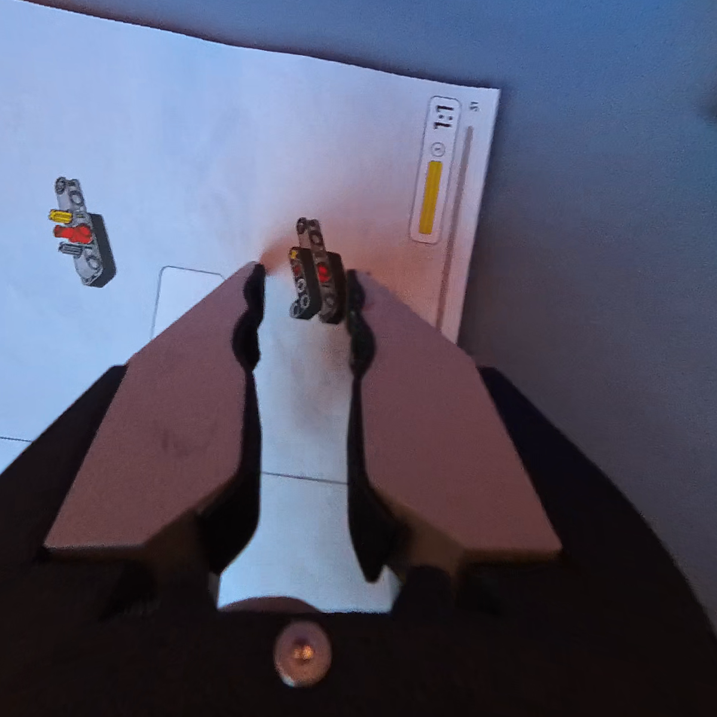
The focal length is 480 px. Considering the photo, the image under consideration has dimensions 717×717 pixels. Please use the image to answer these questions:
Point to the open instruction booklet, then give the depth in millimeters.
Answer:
(106, 128), 135 millimeters

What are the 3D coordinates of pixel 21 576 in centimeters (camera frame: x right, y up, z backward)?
(-4.3, -2.7, -5.8)

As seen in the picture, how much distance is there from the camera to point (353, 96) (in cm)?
14.8

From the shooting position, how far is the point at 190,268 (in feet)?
0.476

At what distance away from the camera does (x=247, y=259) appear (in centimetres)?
14.8

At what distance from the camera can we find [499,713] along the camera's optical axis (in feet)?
0.167

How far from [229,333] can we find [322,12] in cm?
11.8

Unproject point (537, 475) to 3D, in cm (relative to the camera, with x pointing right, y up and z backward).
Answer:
(2.6, -1.7, -7.9)

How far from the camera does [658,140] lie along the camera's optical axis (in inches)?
6.70

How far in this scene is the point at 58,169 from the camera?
0.440 feet

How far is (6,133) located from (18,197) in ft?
0.064

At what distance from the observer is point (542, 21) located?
6.25 inches

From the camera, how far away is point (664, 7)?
16.5 cm

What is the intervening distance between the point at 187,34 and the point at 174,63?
0.012m

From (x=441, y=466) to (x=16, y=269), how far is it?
139 mm
